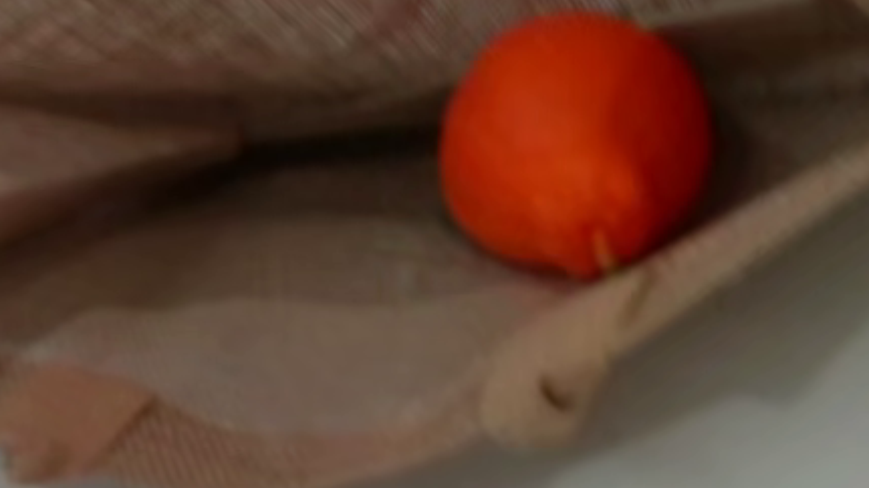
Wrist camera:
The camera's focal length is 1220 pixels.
Is the orange's width bigger than 6 cm? Write 1 for yes and 0 for no.
Answer:
1
what depth is the orange at
Tell me briefly.
Answer:
Somewhere near 34.3 cm.
